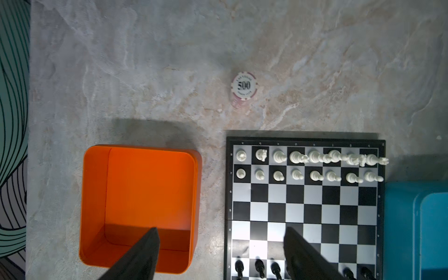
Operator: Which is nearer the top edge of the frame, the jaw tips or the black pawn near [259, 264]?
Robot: the jaw tips
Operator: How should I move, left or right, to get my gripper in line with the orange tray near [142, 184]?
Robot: left
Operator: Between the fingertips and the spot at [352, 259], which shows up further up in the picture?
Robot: the fingertips
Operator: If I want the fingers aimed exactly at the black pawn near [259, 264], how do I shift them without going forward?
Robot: 2.8 in to the right; 8.6 in down
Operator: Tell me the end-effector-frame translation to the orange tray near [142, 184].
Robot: 5.9 in to the left; 4.5 in down; 7.1 in forward
